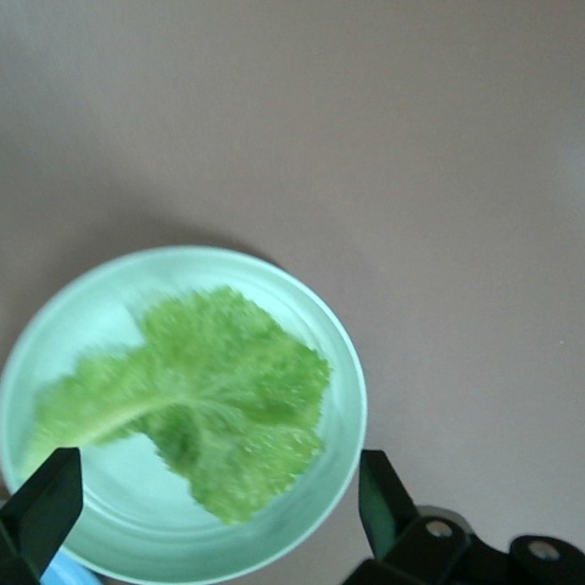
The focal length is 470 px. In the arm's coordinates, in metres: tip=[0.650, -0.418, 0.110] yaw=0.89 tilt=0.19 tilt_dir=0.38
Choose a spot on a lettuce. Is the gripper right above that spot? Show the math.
Lettuce: pixel (219, 386)
Where the gripper would land: (200, 380)
Gap right in the picture ~ 0.010 m
Gap up in the picture ~ -0.005 m
Picture right, in the arm's axes = (cos(yaw), sin(yaw)) = (cos(0.89), sin(0.89)) = (0.629, 0.777)
Picture up, in the arm's axes = (-sin(yaw), cos(yaw)) = (-0.777, 0.629)
Move = gap right * picture right + gap up * picture up = 0.010 * (0.629, 0.777) + (-0.005) * (-0.777, 0.629) = (0.010, 0.005) m
New position = tip + move = (0.650, -0.418) + (0.010, 0.005) = (0.660, -0.413) m
Distance to move = sqrt(0.010**2 + 0.005**2) = 0.011 m
Lined up (within 0.02 m)? 0.011 < 0.02, so yes
